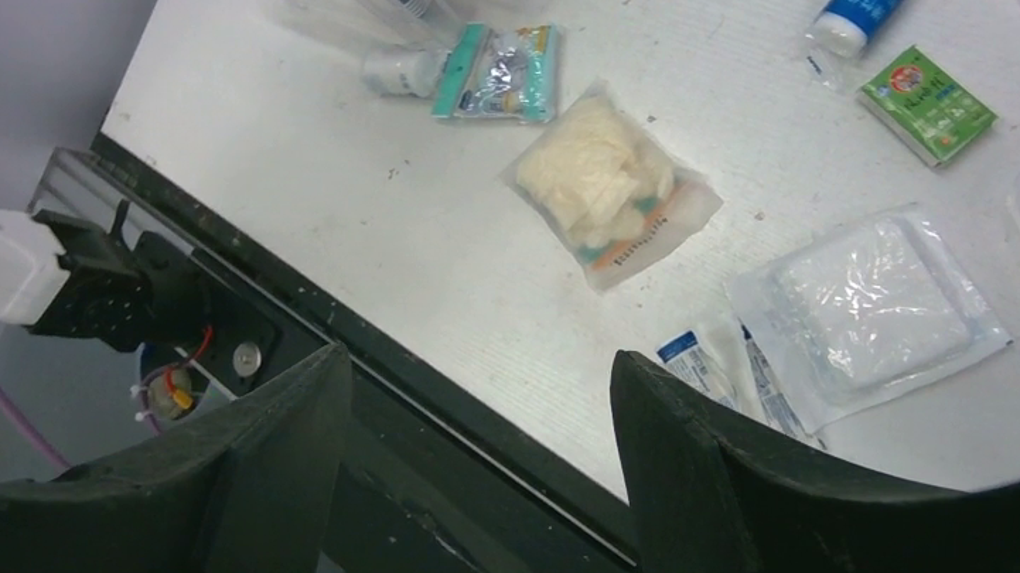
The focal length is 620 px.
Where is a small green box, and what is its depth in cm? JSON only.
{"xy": [913, 95], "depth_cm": 32.3}
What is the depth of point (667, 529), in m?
0.101
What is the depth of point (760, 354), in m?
0.352
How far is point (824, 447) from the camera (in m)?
0.334
